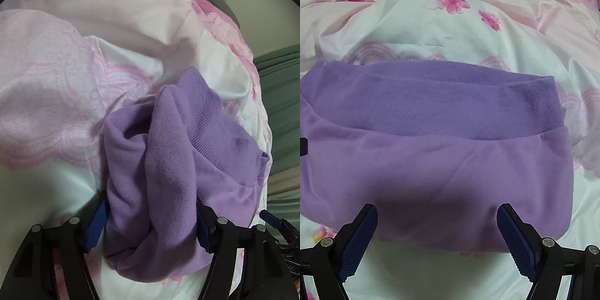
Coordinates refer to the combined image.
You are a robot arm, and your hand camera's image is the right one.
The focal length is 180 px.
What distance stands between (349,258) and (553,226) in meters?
0.149

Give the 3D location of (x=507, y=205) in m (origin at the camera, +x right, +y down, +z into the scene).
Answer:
(0.037, 0.035, 0.105)

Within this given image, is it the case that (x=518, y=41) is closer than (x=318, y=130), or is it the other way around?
(x=318, y=130)

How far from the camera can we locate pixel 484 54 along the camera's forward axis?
6.72 inches

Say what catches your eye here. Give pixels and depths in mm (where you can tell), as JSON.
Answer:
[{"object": "floral bedspread", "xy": [464, 29], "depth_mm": 166}, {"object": "small purple garment", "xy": [423, 159]}, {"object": "ribbed waistband", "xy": [435, 101], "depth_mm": 150}]

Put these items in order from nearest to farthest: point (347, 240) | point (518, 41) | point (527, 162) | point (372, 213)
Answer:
1. point (347, 240)
2. point (372, 213)
3. point (527, 162)
4. point (518, 41)

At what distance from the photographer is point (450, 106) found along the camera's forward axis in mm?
150

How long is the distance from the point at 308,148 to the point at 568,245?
34.0 cm

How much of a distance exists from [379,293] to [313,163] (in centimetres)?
16.8

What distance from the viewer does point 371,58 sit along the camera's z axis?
16.7cm

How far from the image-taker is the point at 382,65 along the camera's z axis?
0.516ft

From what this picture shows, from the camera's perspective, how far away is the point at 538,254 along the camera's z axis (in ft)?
0.209

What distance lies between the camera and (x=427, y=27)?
0.165 m

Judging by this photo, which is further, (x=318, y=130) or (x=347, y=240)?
(x=318, y=130)

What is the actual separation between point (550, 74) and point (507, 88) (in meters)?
0.064

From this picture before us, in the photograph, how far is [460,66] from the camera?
156mm

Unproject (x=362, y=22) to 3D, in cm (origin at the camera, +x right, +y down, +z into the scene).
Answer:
(-11.3, -17.4, 17.3)

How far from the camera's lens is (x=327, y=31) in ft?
0.530
